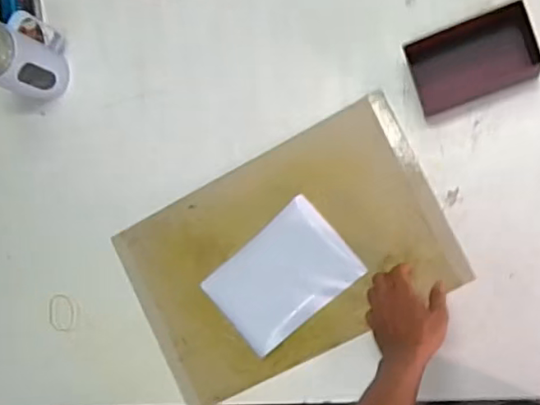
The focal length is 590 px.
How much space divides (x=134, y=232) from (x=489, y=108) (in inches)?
21.07

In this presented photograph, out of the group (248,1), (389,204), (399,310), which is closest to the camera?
(399,310)

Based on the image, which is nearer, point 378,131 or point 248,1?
point 378,131

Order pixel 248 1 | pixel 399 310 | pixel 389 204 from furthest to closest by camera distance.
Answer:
pixel 248 1, pixel 389 204, pixel 399 310

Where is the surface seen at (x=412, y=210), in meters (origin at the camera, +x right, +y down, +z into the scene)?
(0.195, 0.013, 0.784)

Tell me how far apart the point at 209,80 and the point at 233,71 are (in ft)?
0.126

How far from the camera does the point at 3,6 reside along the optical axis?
0.961 metres

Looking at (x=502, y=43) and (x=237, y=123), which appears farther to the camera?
(x=237, y=123)

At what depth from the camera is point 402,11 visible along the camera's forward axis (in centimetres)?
81.4

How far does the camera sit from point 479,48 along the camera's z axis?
727 millimetres

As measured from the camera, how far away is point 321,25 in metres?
0.853

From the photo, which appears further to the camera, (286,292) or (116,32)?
(116,32)

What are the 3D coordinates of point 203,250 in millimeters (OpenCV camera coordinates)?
(-91, 73, 877)

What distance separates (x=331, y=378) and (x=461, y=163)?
347 mm

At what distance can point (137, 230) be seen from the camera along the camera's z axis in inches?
35.76

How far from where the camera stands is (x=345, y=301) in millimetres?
806

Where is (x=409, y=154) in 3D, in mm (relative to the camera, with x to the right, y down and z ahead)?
(190, -63, 783)

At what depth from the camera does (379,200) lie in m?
0.801

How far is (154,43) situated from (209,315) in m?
0.405

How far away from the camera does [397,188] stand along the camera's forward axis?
792 millimetres

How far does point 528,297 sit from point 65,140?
27.89 inches

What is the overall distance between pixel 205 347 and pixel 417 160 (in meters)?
0.405

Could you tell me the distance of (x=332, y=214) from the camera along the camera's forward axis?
823 mm
